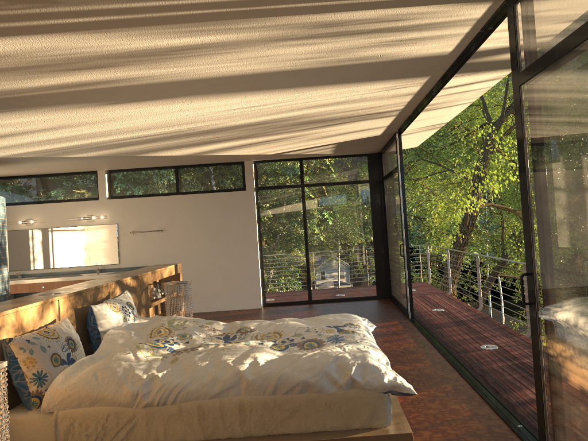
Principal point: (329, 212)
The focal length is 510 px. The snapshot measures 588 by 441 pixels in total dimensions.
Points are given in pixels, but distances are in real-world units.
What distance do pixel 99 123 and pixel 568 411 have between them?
3.20m

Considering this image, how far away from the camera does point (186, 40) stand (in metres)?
2.35

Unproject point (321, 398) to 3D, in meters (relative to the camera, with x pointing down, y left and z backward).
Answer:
(0.95, 0.04, -2.60)

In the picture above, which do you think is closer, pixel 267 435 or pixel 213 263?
pixel 267 435

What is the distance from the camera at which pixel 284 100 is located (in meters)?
3.84

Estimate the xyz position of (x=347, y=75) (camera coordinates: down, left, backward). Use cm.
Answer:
(-96, -13, -354)

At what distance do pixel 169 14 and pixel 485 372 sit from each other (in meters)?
3.61

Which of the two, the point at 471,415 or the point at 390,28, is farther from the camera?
the point at 471,415

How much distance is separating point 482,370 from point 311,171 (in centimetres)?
507

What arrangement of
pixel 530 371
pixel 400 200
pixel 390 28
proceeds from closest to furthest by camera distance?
1. pixel 390 28
2. pixel 530 371
3. pixel 400 200

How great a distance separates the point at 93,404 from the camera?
102 inches

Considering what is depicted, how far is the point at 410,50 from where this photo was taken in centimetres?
329

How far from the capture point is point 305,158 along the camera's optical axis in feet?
28.4

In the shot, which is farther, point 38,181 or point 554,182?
point 38,181

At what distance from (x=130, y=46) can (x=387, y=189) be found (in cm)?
606

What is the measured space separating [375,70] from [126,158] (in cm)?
268

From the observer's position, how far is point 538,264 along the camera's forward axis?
2.58m

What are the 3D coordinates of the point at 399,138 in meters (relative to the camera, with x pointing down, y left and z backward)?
(-1.00, -0.95, -6.87)

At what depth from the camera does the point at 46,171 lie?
723 cm

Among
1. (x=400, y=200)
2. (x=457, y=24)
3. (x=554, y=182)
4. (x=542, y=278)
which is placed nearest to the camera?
(x=554, y=182)

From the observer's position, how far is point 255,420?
2586 mm

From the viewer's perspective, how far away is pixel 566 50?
7.05ft

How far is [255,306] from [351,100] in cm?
505
